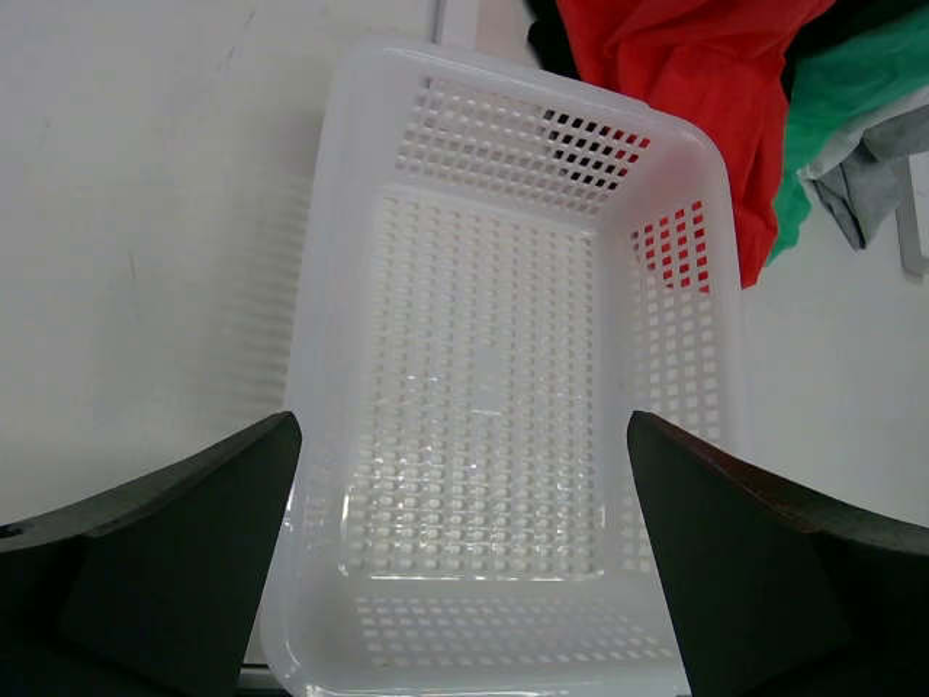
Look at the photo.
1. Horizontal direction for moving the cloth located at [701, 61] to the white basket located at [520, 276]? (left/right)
left
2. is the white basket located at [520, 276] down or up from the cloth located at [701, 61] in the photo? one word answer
down
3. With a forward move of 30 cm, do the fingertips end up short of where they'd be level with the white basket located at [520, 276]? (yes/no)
no
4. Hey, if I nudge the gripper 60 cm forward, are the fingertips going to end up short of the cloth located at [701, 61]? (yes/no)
no
